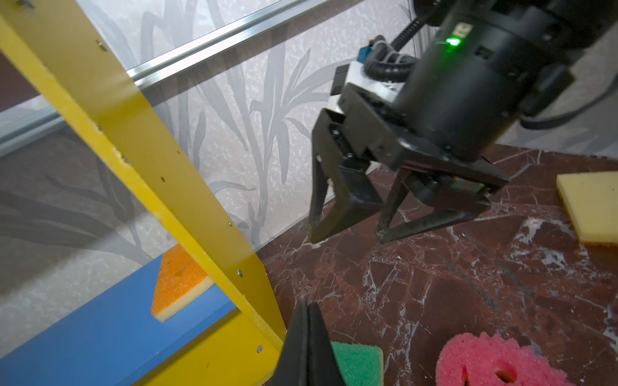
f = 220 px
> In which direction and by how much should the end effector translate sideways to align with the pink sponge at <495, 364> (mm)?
168 mm to the right
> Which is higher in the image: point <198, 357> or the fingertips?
the fingertips
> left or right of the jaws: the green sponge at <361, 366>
right
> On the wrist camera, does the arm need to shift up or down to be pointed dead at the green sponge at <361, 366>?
down
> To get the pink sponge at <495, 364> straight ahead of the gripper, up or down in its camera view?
down
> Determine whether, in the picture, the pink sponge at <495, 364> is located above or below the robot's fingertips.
below
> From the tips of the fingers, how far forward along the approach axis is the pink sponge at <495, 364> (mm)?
44 mm
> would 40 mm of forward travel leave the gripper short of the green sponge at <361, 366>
yes
